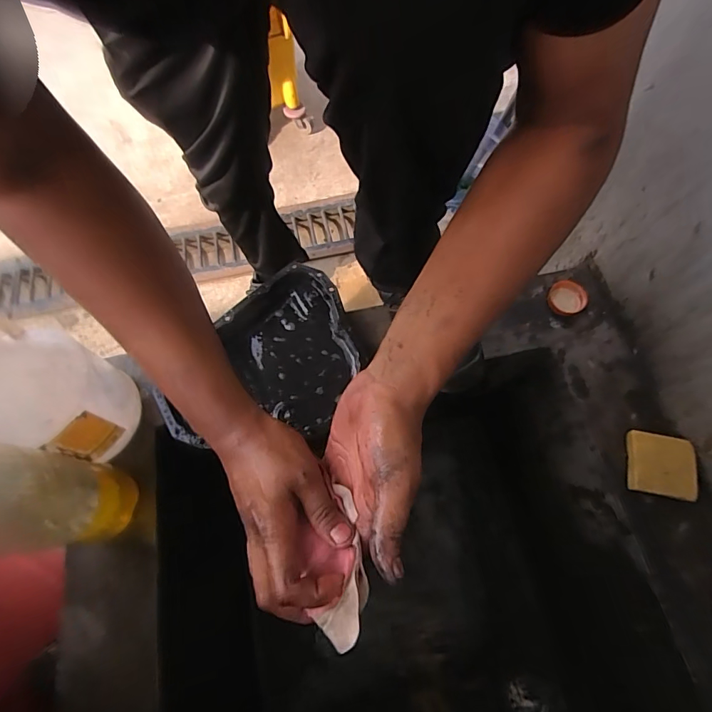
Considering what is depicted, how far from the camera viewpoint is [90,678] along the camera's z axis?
50.5cm

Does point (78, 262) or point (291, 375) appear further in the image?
point (291, 375)

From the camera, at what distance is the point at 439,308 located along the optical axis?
1.026 feet

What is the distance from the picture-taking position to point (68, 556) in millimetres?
569

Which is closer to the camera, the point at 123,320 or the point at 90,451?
the point at 123,320

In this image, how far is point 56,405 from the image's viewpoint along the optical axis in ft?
1.507

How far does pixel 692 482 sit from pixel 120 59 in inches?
34.81

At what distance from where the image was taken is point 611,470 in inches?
23.15

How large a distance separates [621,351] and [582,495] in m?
0.223

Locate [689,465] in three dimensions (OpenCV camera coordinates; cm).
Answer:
(41.9, 13.6, 55.6)

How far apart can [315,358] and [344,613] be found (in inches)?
15.15

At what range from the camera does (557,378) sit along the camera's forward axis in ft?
2.136

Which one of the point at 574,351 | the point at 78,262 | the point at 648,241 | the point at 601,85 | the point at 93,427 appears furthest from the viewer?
the point at 574,351

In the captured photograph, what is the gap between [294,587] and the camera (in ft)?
1.002

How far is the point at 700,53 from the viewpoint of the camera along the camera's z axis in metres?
0.447

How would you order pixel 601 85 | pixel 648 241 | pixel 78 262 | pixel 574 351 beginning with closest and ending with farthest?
pixel 601 85
pixel 78 262
pixel 648 241
pixel 574 351

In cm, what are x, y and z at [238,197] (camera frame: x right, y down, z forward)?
(-20.3, -27.5, 72.8)

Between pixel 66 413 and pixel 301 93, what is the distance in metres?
1.382

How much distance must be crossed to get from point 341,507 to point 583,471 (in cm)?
45.3

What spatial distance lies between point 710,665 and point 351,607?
0.472 m

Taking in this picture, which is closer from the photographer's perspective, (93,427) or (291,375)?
(93,427)

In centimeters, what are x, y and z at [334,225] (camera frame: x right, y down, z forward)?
(-7.2, -43.9, 141.8)

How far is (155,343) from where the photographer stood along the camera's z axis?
32.1 cm
